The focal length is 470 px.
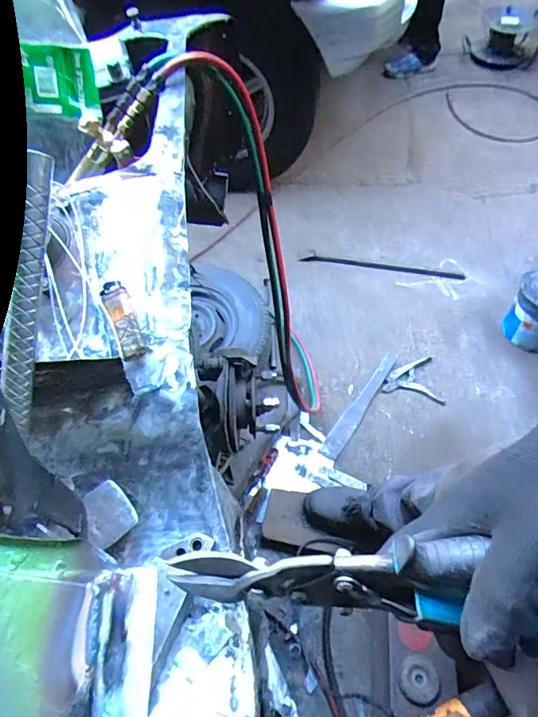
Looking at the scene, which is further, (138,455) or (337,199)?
(337,199)

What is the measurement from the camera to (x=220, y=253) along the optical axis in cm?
189.7

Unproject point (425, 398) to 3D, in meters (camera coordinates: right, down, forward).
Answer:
(0.499, 0.128, 1.497)

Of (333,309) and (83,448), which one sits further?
(333,309)

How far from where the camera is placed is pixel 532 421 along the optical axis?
56.42 inches

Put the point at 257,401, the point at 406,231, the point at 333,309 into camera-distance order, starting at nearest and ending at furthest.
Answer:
1. the point at 257,401
2. the point at 333,309
3. the point at 406,231

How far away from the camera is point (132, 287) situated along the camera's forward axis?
44.7 cm

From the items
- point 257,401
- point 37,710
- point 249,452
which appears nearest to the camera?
point 37,710

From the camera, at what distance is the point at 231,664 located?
358mm

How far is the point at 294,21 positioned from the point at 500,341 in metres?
1.28

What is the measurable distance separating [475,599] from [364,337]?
1443 mm

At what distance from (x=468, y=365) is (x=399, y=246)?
1.906 ft

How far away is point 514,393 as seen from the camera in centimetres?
148.1

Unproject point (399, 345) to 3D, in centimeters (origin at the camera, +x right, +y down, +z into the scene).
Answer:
(44.7, -4.5, 160.3)

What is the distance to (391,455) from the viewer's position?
4.590 feet

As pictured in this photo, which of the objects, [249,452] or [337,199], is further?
[337,199]

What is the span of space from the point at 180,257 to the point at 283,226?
1.49m

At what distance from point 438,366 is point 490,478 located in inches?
54.97

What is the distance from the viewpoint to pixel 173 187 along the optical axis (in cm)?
48.6

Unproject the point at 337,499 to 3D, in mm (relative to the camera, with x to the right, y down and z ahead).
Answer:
(178, 365, 1214)

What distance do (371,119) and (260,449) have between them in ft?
5.96

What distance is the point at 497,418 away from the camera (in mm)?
1446

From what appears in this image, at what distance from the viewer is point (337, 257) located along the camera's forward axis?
1855 millimetres
